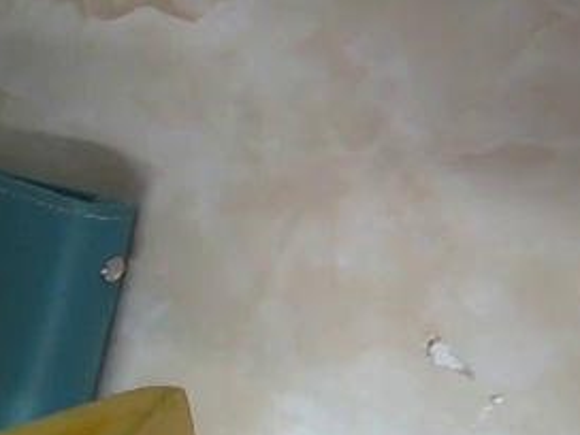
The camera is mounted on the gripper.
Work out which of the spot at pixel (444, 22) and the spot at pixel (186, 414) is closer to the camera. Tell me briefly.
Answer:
Should be the spot at pixel (186, 414).
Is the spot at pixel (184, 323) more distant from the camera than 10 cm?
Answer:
Yes.
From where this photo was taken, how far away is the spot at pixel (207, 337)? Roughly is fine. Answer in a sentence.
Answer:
It's about 22 cm away.
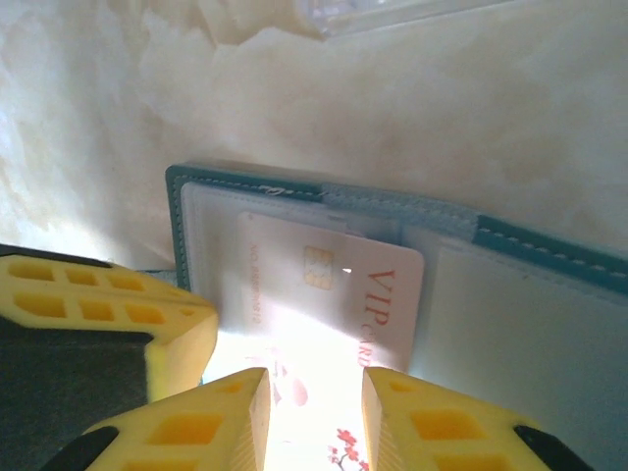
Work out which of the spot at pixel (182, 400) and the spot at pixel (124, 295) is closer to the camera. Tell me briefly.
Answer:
Should be the spot at pixel (182, 400).
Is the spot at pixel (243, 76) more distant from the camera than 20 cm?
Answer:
No.
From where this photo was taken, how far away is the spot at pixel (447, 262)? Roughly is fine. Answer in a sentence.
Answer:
It's about 9 cm away.
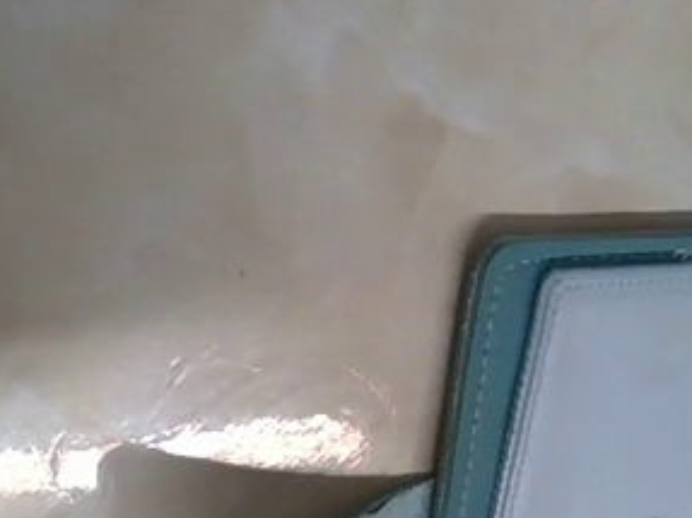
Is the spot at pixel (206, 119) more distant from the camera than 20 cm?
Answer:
No.
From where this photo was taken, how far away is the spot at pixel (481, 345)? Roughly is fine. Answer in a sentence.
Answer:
It's about 15 cm away.
